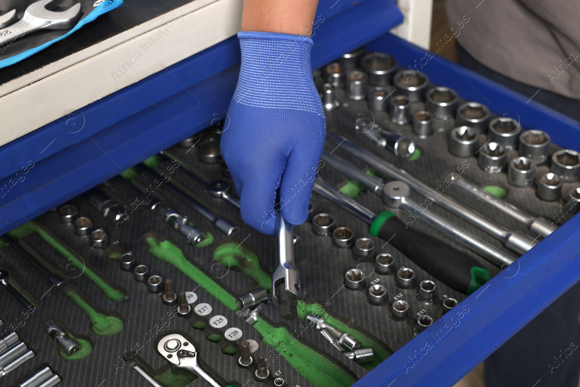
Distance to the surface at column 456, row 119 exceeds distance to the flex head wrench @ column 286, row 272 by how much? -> 16.8cm
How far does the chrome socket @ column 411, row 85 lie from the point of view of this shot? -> 95.1cm
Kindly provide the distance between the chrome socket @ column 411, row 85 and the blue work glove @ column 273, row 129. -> 23.0cm
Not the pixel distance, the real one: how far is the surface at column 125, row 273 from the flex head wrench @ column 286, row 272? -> 14.5cm
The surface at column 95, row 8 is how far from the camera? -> 75.1cm
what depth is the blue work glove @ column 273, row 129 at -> 77.3cm
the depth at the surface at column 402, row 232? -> 80.4cm
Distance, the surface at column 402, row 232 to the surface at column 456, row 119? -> 16.3cm
